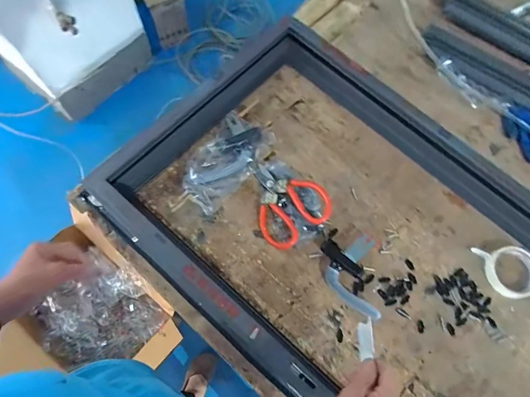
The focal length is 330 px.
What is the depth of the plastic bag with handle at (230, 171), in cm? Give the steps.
Edge pixels: (259, 127), (191, 200)
True size ≈ 19.2 cm
Size in the image = √((259 - 191)² + (200 - 127)²) = 100 px
Distance = focal length × true size / size in the image = 330 × 19.2 / 100 = 63.4 cm
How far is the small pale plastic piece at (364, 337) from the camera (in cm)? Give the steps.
Edge pixels: (363, 321), (368, 360)
True size ≈ 5.2 cm
Size in the image = √((368 - 363)² + (360 - 321)²) = 39 px
Distance = focal length × true size / size in the image = 330 × 5.2 / 39 = 44.0 cm
